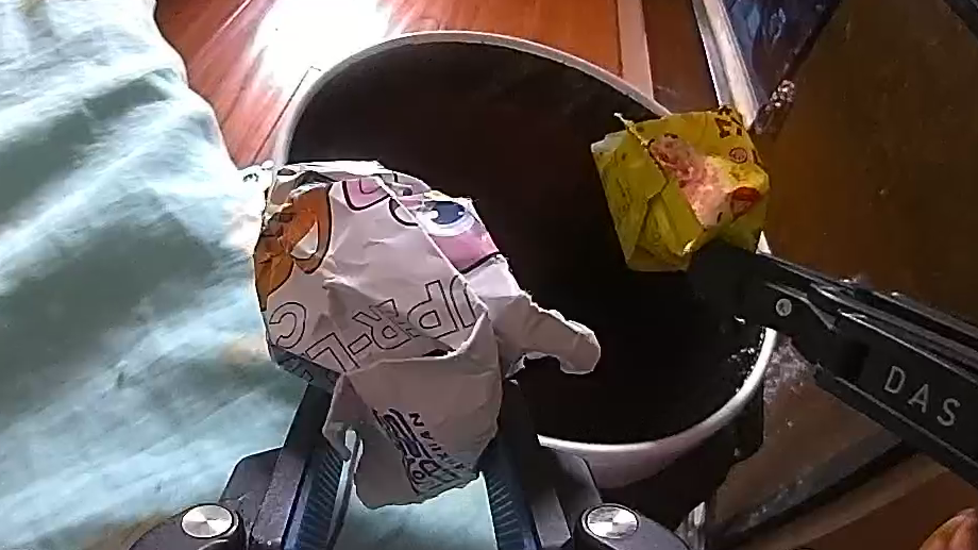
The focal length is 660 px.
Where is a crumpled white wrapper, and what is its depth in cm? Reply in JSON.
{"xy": [395, 323], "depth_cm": 9.3}
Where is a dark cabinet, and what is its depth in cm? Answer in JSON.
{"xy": [916, 132], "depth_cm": 31.4}
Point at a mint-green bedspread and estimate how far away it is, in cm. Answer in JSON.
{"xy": [13, 196], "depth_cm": 16.1}
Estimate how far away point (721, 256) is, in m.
0.175
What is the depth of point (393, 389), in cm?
9.3
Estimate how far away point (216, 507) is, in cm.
7.9
